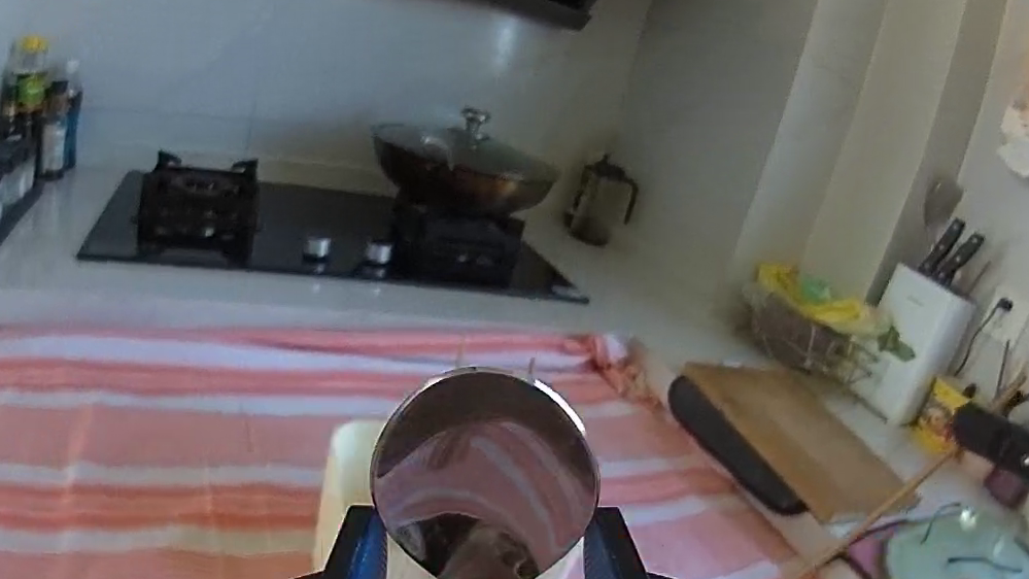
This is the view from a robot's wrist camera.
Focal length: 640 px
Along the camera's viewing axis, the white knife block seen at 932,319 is 84 centimeters out.
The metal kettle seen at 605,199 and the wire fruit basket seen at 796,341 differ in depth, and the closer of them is the wire fruit basket.
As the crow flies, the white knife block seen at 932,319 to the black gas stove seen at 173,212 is 118 centimeters.
